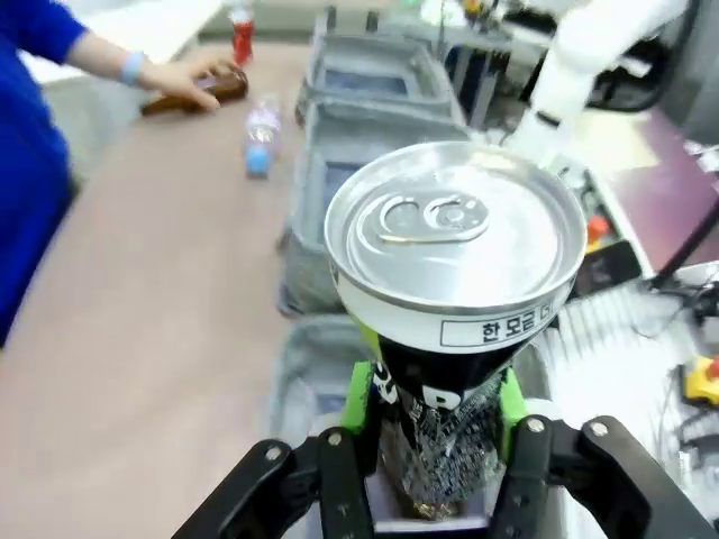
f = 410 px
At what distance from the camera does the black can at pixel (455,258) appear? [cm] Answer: 9.0 cm
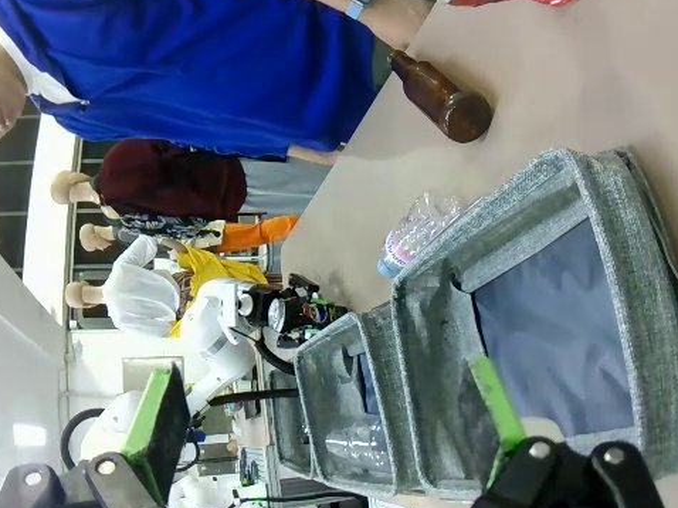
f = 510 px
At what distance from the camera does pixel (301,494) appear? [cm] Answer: 239.7 cm
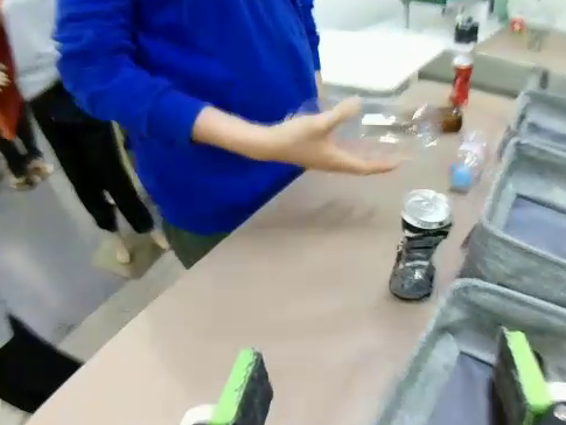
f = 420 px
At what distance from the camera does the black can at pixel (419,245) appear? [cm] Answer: 43.4 cm
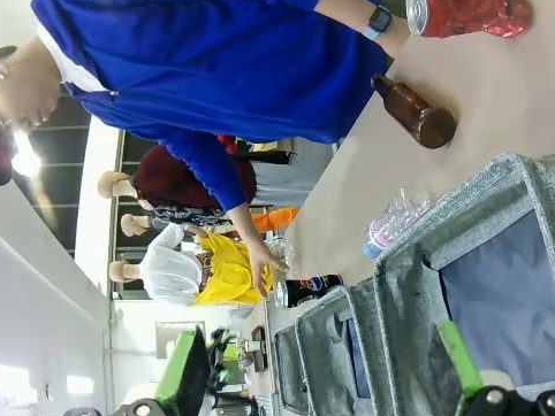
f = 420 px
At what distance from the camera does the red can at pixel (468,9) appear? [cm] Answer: 32.1 cm
